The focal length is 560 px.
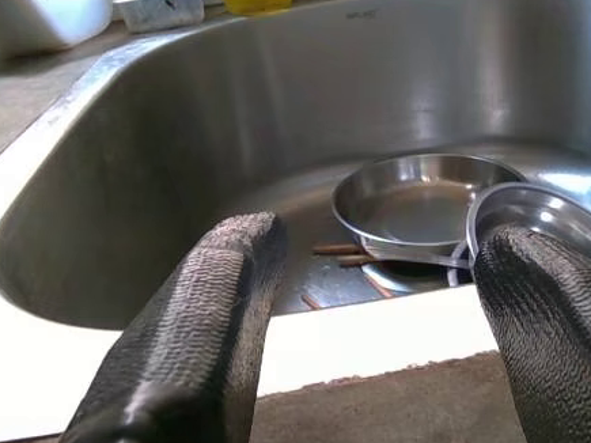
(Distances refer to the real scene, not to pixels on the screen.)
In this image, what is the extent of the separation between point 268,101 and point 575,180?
310mm

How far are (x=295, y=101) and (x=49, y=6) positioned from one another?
0.234m

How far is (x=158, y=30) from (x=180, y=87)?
79 millimetres

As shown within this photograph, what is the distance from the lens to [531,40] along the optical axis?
1.656 feet

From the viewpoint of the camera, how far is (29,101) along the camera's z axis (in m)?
0.385

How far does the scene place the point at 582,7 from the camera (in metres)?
0.463

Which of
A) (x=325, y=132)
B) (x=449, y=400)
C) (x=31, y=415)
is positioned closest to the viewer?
(x=449, y=400)

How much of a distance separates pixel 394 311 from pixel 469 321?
0.018 m

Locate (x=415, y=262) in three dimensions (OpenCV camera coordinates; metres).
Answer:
(0.107, 0.037, 0.489)

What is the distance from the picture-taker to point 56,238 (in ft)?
0.863

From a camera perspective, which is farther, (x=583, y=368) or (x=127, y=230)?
(x=127, y=230)

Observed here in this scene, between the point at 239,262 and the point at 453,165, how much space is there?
51.2 cm

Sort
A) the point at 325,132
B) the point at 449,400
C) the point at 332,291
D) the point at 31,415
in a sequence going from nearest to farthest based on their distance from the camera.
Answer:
the point at 449,400
the point at 31,415
the point at 332,291
the point at 325,132

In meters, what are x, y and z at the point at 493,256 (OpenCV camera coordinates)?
(0.036, 0.006, 0.099)

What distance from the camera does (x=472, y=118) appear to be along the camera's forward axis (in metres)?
0.568

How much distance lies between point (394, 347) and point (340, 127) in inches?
18.87

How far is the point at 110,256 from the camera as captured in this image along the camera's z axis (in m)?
0.319

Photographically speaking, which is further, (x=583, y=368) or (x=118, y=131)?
(x=118, y=131)

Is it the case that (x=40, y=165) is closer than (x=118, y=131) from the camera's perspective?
Yes

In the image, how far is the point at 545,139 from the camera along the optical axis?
53.7cm

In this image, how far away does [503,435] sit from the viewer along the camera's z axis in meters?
0.104

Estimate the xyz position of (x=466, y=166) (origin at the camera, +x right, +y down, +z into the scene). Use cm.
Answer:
(17.6, -5.7, 55.3)

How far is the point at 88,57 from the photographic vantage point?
47.3 cm
